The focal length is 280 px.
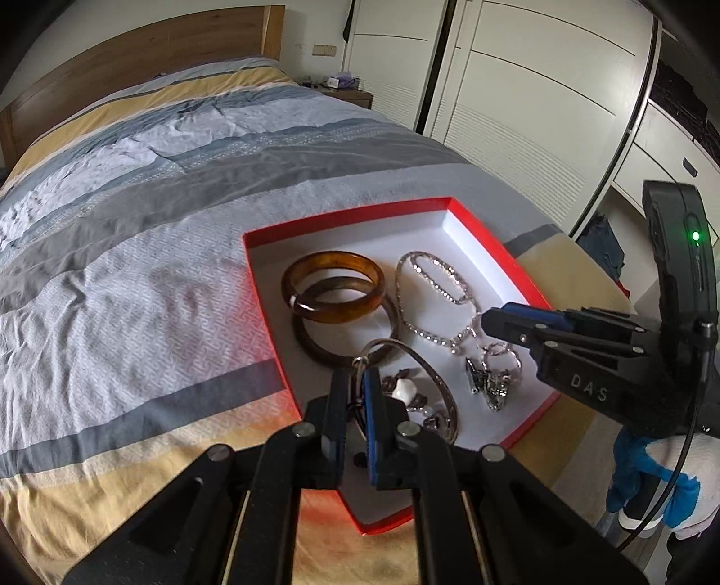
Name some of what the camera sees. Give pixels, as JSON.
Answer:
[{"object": "thin silver hoop bangle", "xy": [439, 383]}]

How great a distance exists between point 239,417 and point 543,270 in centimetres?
33.1

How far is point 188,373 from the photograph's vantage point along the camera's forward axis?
15.1 centimetres

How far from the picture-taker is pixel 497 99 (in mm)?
794

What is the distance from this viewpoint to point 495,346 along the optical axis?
203 millimetres

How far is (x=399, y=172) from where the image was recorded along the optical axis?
0.351 meters

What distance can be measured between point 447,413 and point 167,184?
1.332ft

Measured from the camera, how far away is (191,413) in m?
0.137

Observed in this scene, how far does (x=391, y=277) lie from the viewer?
228 millimetres

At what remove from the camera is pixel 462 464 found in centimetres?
6.8

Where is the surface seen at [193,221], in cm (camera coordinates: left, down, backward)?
(16.3, -8.2, -23.4)

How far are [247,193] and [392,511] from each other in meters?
0.313

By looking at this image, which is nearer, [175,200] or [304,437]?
[304,437]

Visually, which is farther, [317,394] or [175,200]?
[175,200]

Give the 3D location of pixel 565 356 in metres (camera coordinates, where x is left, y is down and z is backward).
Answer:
(-0.089, 0.023, -0.092)

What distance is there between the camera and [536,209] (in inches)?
15.37

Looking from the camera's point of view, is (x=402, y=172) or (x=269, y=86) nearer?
(x=402, y=172)

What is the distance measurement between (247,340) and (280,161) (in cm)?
26.6
